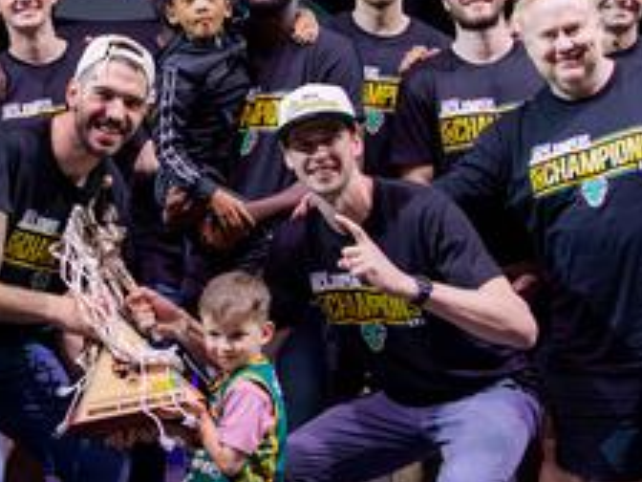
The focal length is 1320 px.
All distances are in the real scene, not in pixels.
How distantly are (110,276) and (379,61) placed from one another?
4.94 ft

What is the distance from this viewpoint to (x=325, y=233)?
368 cm

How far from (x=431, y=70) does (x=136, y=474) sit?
1.61 metres

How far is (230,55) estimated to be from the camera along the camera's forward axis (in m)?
3.90

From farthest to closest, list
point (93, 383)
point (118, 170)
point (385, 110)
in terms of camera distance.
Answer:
point (385, 110)
point (118, 170)
point (93, 383)

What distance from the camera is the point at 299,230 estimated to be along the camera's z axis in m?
3.79

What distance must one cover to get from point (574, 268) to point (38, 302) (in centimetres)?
138

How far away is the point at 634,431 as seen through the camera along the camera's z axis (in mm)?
3480

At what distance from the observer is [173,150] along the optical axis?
12.5ft

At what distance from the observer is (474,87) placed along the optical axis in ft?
13.8

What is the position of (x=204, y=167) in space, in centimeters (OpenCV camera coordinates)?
(-34, -21, 386)

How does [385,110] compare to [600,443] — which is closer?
[600,443]

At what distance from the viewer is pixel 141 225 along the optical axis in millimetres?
4039

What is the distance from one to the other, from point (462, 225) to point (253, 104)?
2.66 ft

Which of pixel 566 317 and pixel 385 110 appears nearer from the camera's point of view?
pixel 566 317

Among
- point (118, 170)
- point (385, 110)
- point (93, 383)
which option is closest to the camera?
point (93, 383)

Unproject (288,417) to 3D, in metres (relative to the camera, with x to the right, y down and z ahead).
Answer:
(-0.10, 0.51, 3.81)

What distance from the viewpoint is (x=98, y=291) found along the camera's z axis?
3.32 metres

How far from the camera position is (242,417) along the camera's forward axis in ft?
10.4

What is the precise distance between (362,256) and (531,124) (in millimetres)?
688

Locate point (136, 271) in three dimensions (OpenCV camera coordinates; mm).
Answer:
(-566, 91, 4015)

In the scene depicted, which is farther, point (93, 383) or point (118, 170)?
point (118, 170)

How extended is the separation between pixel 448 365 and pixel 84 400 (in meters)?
1.04
